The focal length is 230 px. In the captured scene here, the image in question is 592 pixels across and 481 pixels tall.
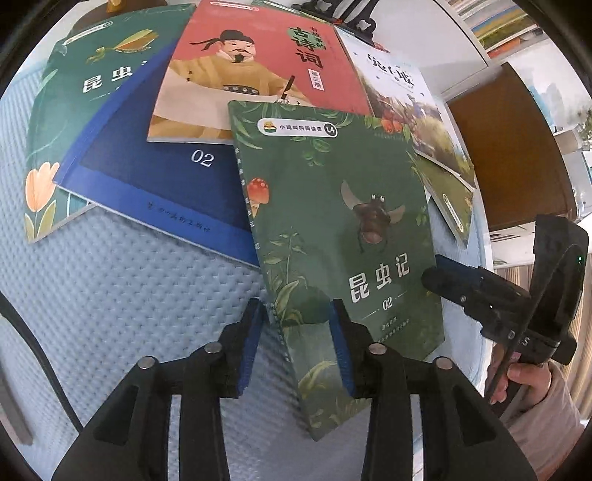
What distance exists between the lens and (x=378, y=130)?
158 mm

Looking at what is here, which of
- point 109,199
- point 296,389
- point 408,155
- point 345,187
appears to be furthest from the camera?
point 408,155

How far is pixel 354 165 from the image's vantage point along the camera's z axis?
14.4cm

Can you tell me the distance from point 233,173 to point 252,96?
0.180 feet

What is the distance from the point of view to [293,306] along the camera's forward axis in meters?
0.12

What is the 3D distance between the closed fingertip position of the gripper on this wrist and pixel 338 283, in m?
0.03

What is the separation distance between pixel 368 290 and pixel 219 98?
154 mm

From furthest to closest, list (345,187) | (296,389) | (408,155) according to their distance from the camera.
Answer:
(408,155), (345,187), (296,389)

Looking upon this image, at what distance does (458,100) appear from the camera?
1.298ft

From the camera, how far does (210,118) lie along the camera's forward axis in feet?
0.35

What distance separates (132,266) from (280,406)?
0.394 feet

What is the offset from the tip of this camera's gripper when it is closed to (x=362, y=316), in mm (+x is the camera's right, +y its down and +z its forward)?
(45, 11, 10)

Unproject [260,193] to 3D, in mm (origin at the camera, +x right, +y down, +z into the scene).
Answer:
(-17, -27, 112)

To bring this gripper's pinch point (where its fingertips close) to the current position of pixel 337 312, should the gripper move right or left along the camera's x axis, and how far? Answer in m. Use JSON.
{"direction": "right", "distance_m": 0.021}

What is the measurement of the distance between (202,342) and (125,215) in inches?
3.05

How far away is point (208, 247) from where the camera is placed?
10.9 cm

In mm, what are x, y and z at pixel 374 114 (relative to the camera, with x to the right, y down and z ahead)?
(74, -121, 173)

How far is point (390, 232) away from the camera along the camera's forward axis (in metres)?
0.16

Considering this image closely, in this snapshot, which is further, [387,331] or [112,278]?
[387,331]

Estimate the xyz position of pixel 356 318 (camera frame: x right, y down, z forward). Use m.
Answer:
(0.040, 0.046, 0.138)

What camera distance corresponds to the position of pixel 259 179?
4.42 inches

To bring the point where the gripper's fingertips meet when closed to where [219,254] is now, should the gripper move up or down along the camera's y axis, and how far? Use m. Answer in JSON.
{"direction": "up", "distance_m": 0.031}

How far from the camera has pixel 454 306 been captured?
0.710ft

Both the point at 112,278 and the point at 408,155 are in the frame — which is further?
the point at 408,155

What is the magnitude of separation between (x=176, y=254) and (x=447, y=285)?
0.19m

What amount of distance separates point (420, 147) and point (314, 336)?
0.21 m

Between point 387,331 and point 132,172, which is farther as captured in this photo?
point 387,331
